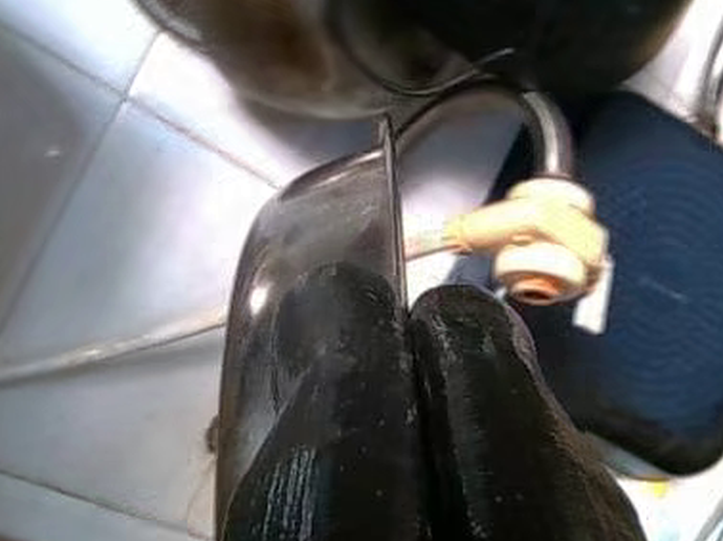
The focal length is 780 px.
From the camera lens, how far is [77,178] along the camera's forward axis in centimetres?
46.6

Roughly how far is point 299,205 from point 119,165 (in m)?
0.367

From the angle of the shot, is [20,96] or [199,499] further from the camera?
[199,499]

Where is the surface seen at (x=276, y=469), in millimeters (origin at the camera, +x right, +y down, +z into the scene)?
(-7, 16, 62)

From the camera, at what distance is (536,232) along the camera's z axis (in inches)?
14.66

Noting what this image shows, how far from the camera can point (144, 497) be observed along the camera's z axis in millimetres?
510

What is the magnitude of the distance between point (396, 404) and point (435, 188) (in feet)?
1.716

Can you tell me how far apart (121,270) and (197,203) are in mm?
66

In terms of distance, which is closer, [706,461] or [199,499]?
[199,499]

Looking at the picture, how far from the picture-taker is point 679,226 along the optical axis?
0.588m

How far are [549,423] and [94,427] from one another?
467 millimetres

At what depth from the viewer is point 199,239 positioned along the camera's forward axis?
508 mm

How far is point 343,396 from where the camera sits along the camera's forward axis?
0.066 m

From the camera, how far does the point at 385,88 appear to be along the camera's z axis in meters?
0.432

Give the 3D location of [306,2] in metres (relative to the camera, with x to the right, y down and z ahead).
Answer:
(-0.028, -0.137, 0.390)

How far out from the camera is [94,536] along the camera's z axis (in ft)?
1.628

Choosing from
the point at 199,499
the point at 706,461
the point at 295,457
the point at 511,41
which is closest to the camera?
the point at 295,457

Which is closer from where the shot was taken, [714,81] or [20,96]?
[20,96]

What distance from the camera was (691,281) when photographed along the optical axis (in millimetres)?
595

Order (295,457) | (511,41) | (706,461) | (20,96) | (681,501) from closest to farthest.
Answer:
(295,457) < (511,41) < (20,96) < (706,461) < (681,501)

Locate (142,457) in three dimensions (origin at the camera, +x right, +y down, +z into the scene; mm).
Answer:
(-146, 125, 505)

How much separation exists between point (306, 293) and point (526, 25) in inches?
13.43

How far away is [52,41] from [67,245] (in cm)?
12.3
